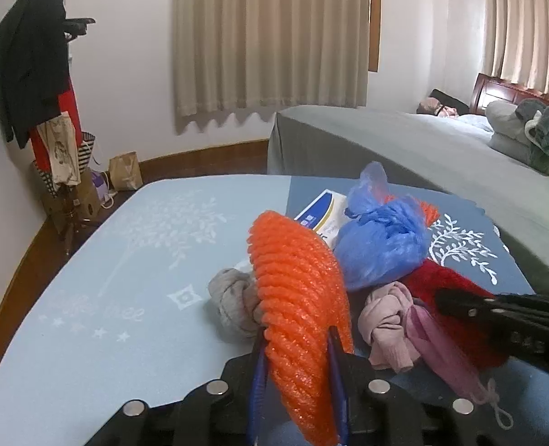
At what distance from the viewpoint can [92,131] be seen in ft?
5.328

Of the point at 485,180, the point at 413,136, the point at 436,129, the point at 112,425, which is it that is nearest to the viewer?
the point at 112,425

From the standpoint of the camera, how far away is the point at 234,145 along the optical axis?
2.076m

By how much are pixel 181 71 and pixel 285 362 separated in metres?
2.010

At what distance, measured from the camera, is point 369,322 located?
6.79 inches

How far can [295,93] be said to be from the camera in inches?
77.88

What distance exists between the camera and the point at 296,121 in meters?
1.412

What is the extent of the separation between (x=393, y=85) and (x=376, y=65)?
0.291 meters

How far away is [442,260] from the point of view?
0.266m

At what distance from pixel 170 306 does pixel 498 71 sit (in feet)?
9.863

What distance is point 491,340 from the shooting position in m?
0.119

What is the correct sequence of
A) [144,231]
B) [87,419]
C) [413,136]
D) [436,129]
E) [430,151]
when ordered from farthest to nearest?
[436,129]
[413,136]
[430,151]
[144,231]
[87,419]

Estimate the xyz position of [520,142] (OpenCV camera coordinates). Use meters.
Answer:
(1.339, -0.522, 1.058)

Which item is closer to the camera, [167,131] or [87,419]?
[87,419]

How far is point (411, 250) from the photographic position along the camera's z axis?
183 mm

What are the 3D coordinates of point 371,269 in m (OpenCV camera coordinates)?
(0.065, 0.030, 0.178)

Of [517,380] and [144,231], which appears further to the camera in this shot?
[144,231]

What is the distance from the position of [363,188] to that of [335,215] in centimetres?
3.9

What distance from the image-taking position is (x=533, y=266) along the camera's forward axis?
1.287ft

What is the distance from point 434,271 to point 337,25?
2309 millimetres

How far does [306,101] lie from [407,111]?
3.980 ft

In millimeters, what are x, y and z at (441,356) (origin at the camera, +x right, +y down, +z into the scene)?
(110, 85, 144)

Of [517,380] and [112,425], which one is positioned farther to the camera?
[517,380]
